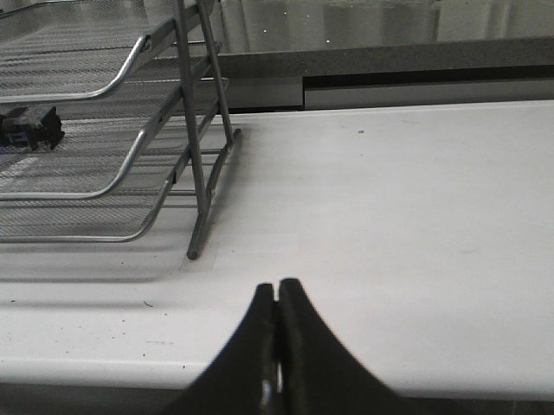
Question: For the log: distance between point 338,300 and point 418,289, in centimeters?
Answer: Around 6.5 centimeters.

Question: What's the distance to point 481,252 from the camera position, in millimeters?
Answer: About 370 millimeters.

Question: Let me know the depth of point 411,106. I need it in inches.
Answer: Approximately 25.9 inches.

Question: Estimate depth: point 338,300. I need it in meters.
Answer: About 0.336 meters from the camera.

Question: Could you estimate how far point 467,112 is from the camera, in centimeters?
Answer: Close to 62.5 centimeters.

